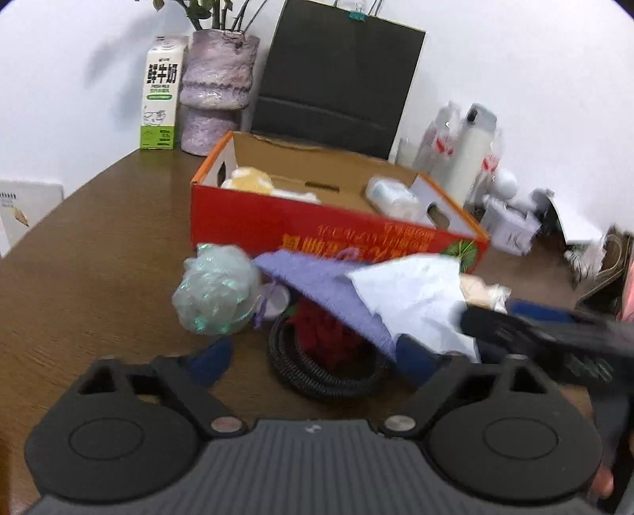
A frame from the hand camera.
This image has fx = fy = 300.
What's the distance between the white sheet seen at (x=412, y=293) and the spot at (x=287, y=23) (meters)? A rough figure will do. Just the number.
0.46
distance camera the milk carton seen at (x=160, y=94)
Give it in meters. A rough figure will do. Just the number.
0.43
How far away does the small white box seen at (x=511, y=226) sit from the point where this was shot (meters)? A rough figure will do. Just the number.
0.47
depth check: the open red cardboard box seen at (x=317, y=226) vs the white flask seen at (x=468, y=155), which is farther
white flask
Please compute the straight-line distance between the milk carton seen at (x=160, y=94) and the purple vase seen at (x=216, y=87). Give it in meters. A rough figure will do. Just the number.
0.12
What's the z-distance of the red tuft seen at (x=325, y=332) from the camera (meters)? A rough figure will do. Just the number.
0.19
Depth of the table seen at (x=99, y=277) from the viewer (meters)? A rough figure will do. Just the number.
0.22
